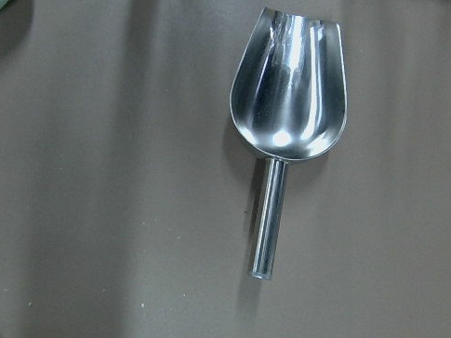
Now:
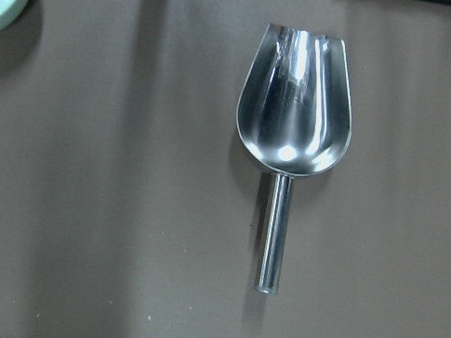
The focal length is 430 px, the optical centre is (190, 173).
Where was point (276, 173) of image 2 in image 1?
[270, 158]
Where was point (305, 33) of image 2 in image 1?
[299, 18]
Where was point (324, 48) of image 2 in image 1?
[320, 34]
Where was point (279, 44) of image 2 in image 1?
[273, 30]
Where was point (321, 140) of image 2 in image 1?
[316, 125]
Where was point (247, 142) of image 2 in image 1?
[241, 128]
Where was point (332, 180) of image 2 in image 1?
[327, 166]
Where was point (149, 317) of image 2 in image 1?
[142, 305]
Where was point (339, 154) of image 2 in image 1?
[335, 138]
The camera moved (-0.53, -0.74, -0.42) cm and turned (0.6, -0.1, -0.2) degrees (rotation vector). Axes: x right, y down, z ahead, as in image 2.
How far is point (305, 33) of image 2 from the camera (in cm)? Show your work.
Match in image 1: (299, 18)
Lens distortion: small
Without the rotation = (299, 18) rotated by (-0.6, 0.1, 0.2) degrees = (300, 23)
Shift in y = 23 - 33 = -10 px
Pixels from centre = 23 - 173 = -150 px
Depth = (focal length × move down - pixels from centre × move ahead) / shift = (430 × (-0.74) - (-150) × (-0.42)) / (-10) = (-318.2 - 63) / (-10) = -381.2 / (-10) = 38.1 cm
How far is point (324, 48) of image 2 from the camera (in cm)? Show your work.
Match in image 1: (320, 34)
Lens distortion: small
Without the rotation = (320, 34) rotated by (-0.6, 0.1, 0.2) degrees = (321, 39)
Shift in y = 39 - 48 = -9 px, too small to triangulate
Depth ≈ 37.9 cm
